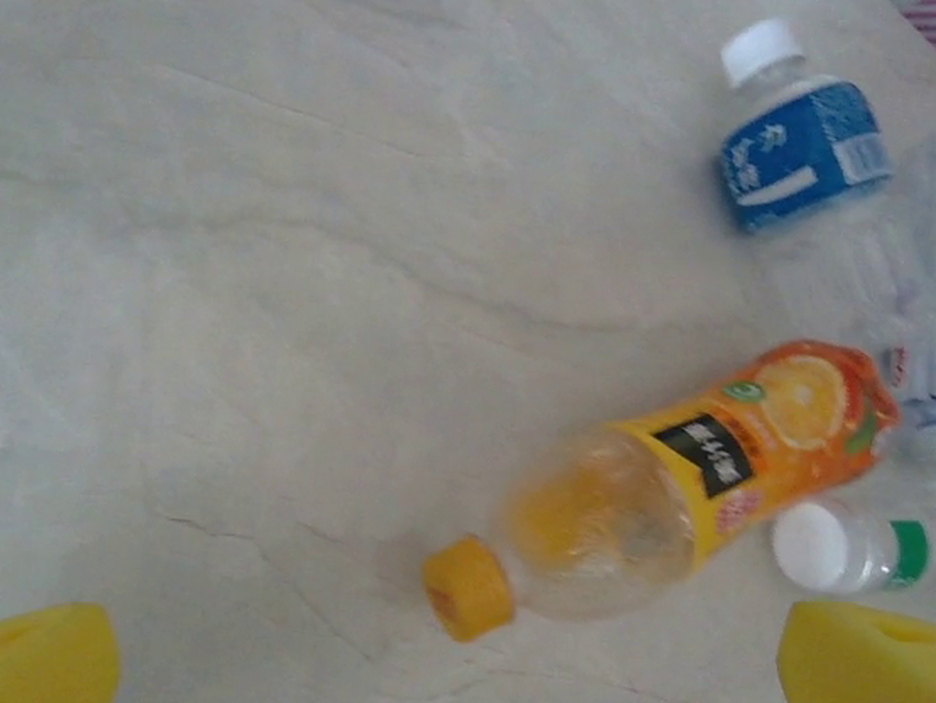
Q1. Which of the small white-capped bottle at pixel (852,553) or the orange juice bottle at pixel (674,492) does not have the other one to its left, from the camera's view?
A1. the orange juice bottle

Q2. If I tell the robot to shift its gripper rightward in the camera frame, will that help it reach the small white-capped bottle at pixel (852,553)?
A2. yes

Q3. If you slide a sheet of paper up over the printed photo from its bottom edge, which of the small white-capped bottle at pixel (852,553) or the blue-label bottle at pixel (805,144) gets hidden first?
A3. the small white-capped bottle

